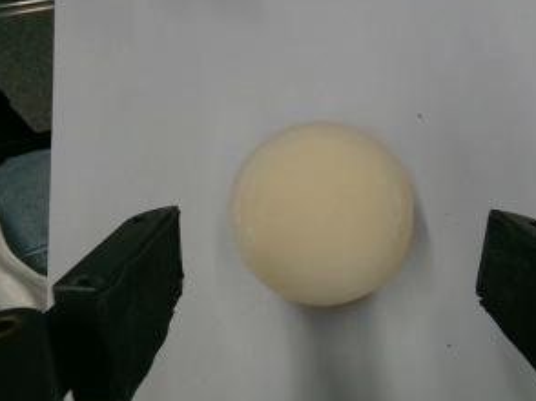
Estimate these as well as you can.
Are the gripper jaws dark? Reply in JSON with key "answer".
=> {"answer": "yes"}
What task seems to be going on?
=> Gripper positioned over an object
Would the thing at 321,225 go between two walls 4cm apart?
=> No
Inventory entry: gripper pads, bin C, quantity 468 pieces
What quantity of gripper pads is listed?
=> The listed quantity is 468 pieces.
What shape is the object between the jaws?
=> Round
